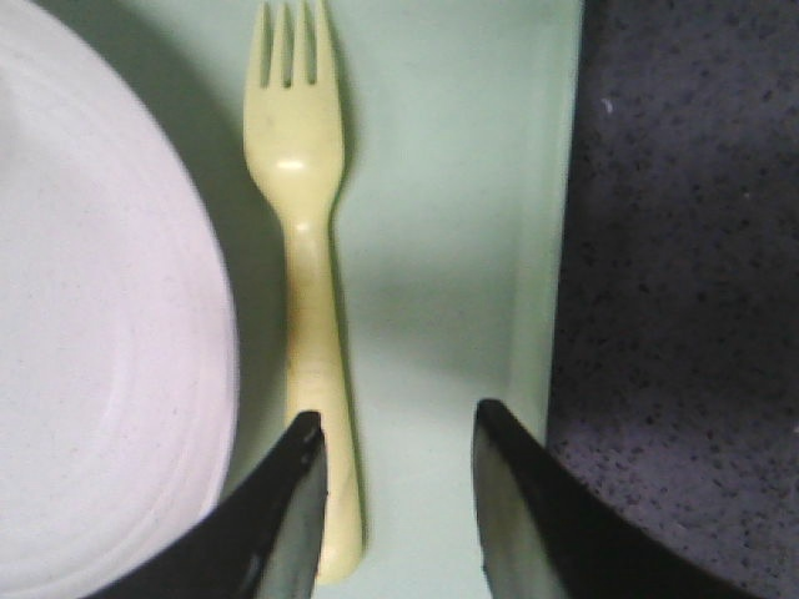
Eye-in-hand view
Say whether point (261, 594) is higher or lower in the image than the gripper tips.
lower
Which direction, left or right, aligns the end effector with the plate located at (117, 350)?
left
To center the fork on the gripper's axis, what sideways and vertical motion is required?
left by 0.030 m, then up by 0.057 m
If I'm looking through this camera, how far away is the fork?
0.161 m
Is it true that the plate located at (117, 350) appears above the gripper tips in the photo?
yes
